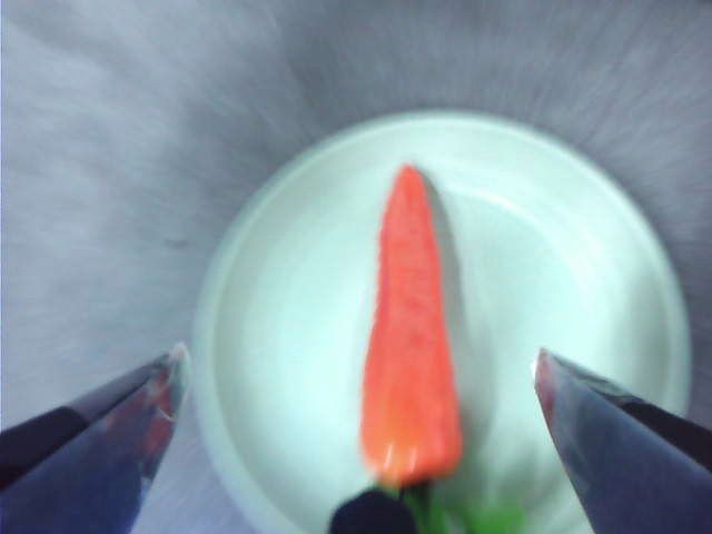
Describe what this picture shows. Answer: An orange-red carrot with a green top lies on a pale green plate on a grey surface, with gripper fingers at the left and right edges.
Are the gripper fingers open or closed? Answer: Open
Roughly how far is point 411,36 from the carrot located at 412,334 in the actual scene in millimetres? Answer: approx. 167 mm
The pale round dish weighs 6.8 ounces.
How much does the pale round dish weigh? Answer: The dish weighs 6.8 ounces.
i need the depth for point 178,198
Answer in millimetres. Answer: approx. 288 mm
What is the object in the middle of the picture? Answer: A carrot
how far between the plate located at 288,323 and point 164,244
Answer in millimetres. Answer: approx. 92 mm
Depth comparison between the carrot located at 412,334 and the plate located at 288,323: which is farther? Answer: the plate
